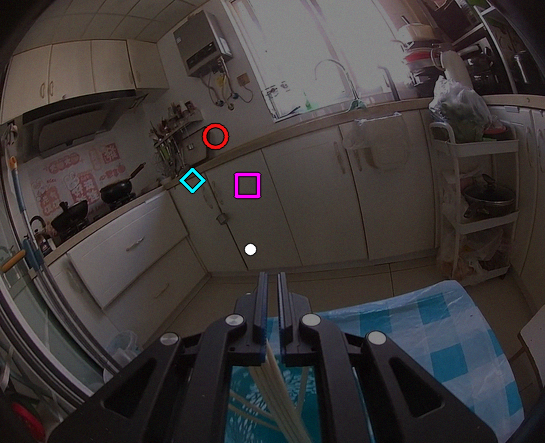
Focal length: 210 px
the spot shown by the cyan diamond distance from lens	112.8 cm.
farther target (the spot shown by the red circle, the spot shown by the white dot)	The spot shown by the red circle.
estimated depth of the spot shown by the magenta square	103.5 cm.
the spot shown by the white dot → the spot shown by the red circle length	95.6 cm.
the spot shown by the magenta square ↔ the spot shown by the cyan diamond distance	35.0 cm.
